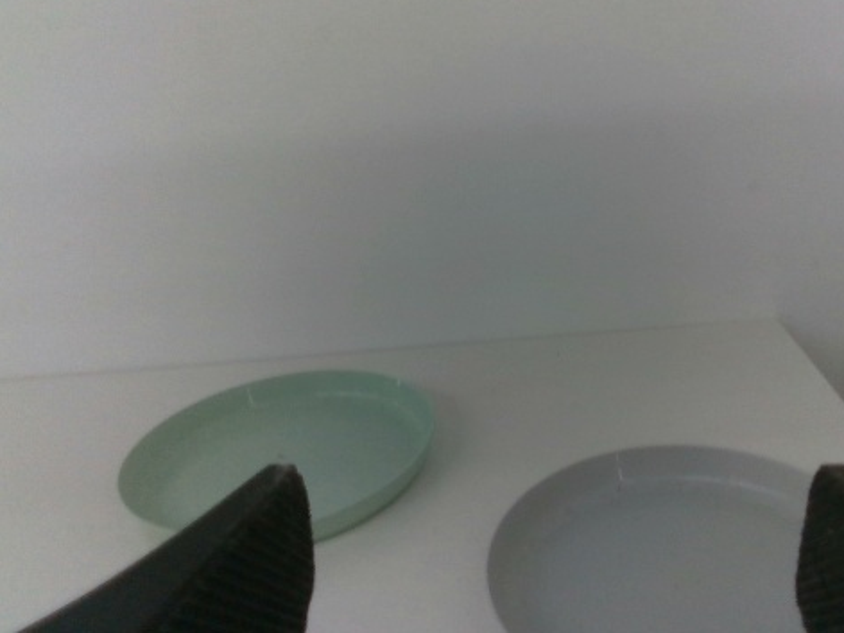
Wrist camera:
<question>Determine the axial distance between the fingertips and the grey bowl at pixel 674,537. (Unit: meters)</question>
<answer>0.25 m</answer>
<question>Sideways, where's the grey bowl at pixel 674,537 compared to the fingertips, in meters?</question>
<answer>right by 0.08 m</answer>
